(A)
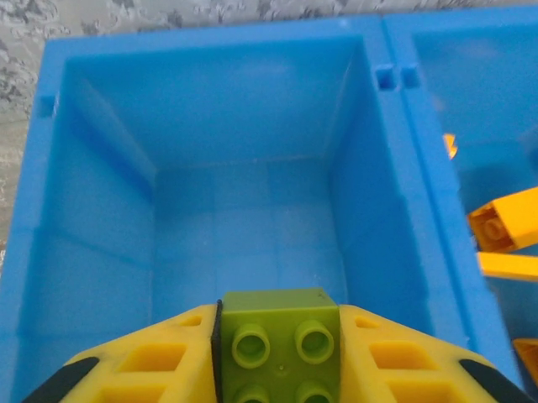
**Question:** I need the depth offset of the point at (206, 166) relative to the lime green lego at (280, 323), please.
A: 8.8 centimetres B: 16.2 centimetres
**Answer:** B

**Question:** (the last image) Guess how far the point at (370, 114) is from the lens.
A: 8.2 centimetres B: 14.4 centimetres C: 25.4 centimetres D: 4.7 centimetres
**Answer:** B

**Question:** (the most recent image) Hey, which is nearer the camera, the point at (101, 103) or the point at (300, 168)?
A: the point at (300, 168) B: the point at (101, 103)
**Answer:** B

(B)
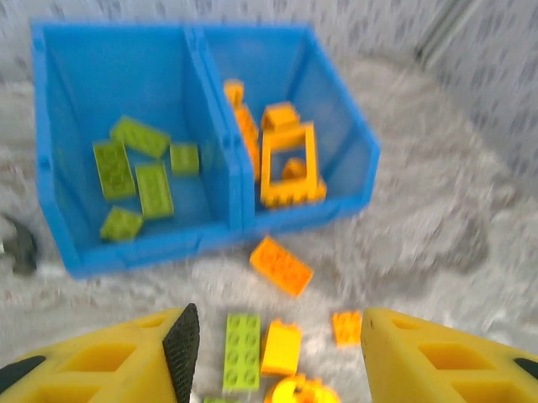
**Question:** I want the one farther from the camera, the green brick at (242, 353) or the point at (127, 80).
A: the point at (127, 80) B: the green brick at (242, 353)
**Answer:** A

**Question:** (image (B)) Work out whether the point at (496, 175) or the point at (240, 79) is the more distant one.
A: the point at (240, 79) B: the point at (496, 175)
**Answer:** B

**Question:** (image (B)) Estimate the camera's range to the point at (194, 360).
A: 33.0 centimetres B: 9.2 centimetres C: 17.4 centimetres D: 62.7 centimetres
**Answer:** B

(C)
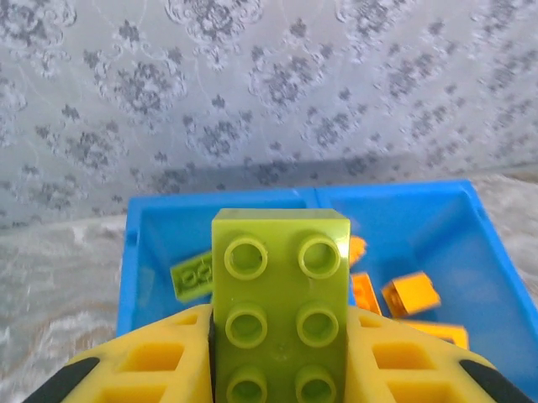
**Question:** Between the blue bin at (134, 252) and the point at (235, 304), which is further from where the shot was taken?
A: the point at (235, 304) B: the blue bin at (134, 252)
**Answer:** B

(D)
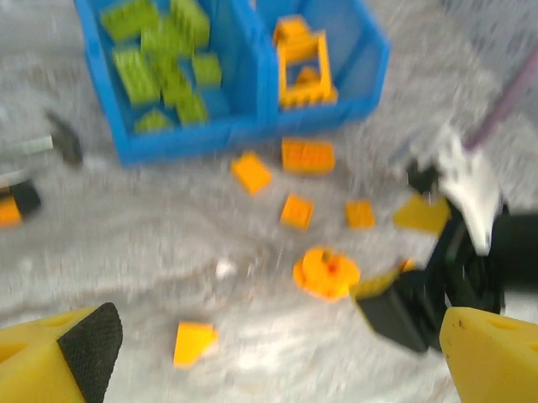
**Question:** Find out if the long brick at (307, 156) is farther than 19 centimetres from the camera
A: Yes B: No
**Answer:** A

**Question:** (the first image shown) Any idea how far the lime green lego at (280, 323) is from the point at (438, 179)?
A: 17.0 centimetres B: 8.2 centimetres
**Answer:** B

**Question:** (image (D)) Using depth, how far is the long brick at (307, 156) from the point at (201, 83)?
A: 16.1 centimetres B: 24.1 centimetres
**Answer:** A

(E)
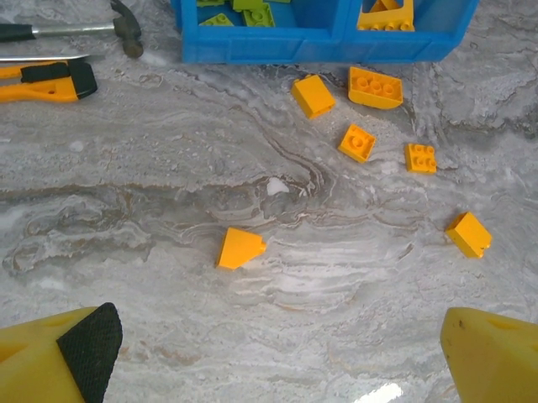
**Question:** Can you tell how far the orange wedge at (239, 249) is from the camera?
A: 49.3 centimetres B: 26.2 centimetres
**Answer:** B

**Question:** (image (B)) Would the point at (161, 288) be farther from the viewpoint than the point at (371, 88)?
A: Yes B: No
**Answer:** B

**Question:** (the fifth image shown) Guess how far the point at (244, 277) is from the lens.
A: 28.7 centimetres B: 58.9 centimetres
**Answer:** A

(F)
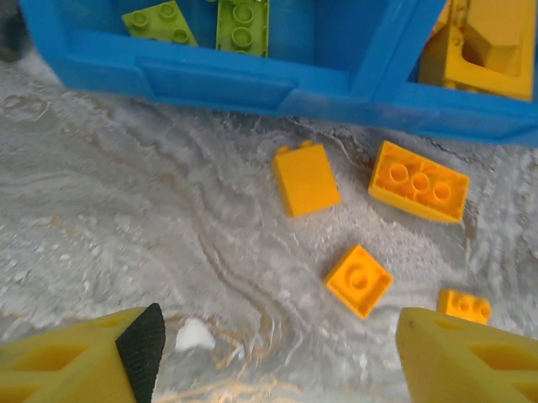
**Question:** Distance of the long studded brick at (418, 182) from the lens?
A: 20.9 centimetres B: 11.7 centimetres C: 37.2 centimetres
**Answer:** A

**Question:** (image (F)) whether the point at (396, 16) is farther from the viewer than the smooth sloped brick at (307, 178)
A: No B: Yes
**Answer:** A

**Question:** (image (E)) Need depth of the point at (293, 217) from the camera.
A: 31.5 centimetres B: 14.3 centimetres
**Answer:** A

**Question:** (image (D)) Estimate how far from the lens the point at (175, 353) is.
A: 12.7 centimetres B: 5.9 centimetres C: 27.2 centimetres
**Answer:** C

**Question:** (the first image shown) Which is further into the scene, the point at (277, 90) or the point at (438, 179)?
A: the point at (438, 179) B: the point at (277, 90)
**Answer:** B

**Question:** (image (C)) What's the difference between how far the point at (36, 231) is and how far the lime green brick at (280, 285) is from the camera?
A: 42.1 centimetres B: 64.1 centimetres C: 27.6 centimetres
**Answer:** C

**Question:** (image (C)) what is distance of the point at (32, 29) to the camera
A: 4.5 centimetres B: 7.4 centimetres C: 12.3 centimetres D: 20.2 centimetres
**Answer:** D

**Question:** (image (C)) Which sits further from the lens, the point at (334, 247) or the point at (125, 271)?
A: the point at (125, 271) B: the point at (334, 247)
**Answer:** A

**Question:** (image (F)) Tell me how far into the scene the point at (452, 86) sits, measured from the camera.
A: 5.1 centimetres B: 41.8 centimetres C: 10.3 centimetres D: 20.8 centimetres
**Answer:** D

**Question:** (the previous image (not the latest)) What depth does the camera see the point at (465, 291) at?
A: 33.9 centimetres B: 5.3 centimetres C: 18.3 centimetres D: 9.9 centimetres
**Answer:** A

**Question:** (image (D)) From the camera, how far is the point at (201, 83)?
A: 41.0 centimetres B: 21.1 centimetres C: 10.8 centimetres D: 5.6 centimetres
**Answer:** A

